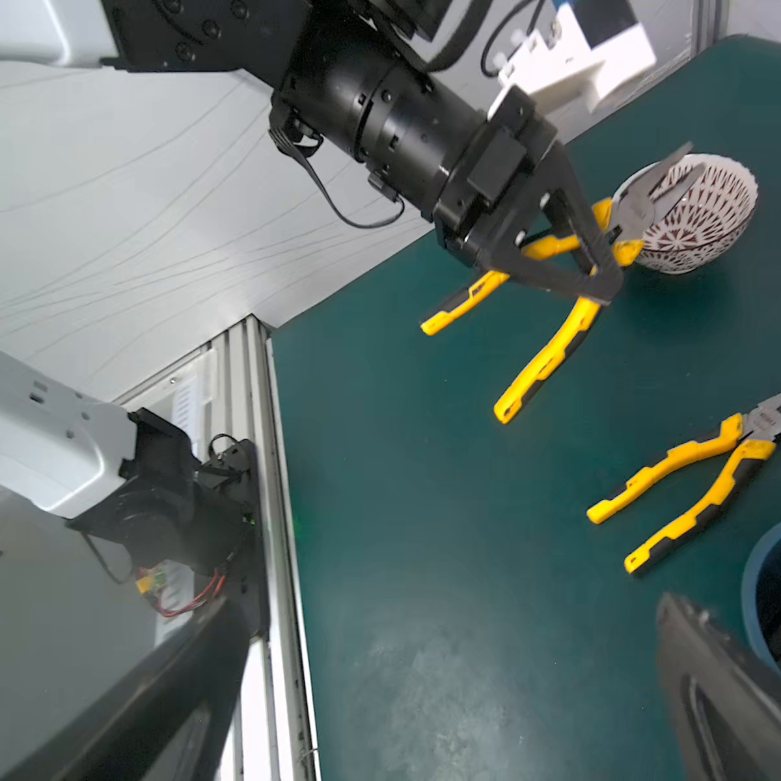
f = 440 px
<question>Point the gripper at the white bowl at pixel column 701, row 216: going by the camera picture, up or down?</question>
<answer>up</answer>
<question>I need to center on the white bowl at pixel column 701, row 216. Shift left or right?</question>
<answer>right</answer>
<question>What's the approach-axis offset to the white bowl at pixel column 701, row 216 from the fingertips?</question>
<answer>34.9cm</answer>
